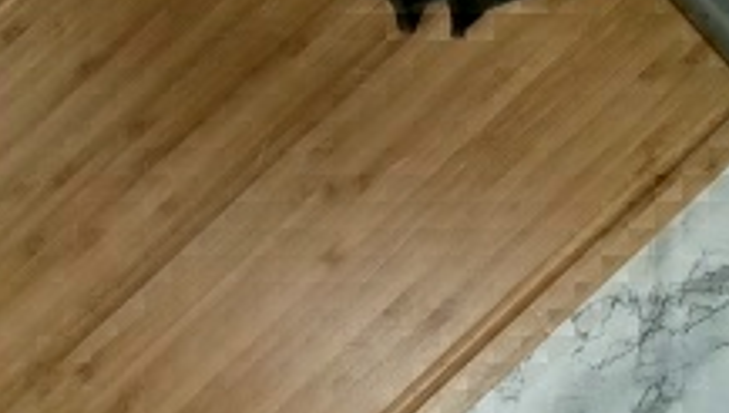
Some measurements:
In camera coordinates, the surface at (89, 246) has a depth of 0.450 m.
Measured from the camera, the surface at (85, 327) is 0.448 m away.
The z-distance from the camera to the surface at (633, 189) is 0.464 m.
